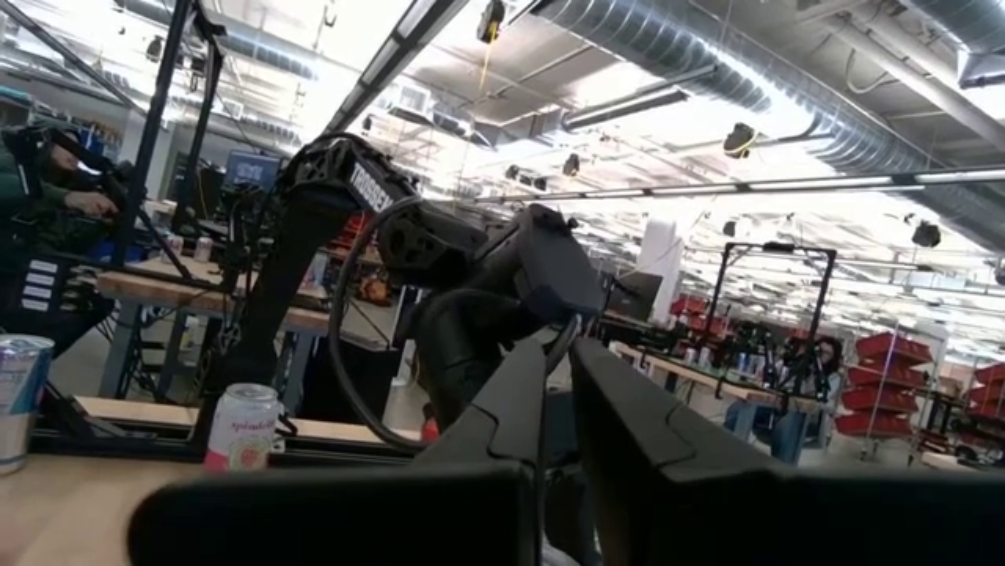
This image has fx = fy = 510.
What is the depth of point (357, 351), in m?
2.779
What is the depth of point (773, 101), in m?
3.092
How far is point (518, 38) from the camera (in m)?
3.831
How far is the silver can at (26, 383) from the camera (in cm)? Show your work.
Real size ≈ 13.0 cm
Opposite edges: (26, 335), (26, 456)
Size in the image = 456 - 335 = 121 px
Distance from the camera = focal length · real size / size in the image = 510 · 13.0 / 121 = 54.8 cm
